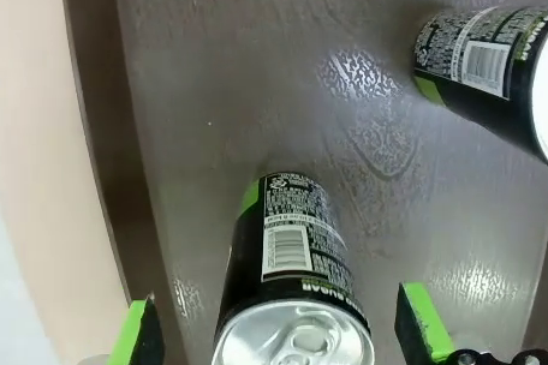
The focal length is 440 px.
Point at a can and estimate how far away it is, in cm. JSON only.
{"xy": [295, 345], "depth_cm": 12.7}
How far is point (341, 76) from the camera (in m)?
0.21
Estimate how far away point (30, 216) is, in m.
0.25
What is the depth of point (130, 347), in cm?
10.4
